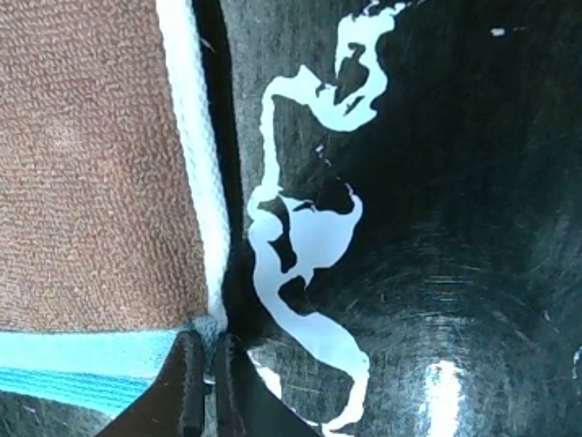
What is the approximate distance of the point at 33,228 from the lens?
0.474 ft

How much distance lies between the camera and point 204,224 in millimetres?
133

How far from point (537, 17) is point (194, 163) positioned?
0.064 meters

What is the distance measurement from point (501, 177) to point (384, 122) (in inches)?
0.88

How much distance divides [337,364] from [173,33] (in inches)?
3.15

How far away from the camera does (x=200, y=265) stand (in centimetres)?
13.8

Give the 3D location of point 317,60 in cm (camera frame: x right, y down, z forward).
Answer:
(0.4, -2.7, 11.4)

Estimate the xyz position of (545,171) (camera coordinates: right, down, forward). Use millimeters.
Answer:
(43, -8, 114)

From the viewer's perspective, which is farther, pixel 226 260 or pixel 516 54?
pixel 226 260

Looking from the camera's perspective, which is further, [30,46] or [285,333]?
[285,333]

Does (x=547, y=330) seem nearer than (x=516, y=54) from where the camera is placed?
No

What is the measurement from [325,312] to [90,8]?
0.254 feet

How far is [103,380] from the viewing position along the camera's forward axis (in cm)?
16.6

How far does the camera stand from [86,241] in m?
0.142

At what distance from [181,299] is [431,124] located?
0.067 metres

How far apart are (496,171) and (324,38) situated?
3.8 centimetres

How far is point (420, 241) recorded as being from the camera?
0.126 meters

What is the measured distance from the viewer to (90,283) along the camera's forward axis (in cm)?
14.8

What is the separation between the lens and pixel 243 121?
12.2cm

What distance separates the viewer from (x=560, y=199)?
4.55 inches

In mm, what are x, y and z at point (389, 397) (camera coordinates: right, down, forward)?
(22, 41, 147)
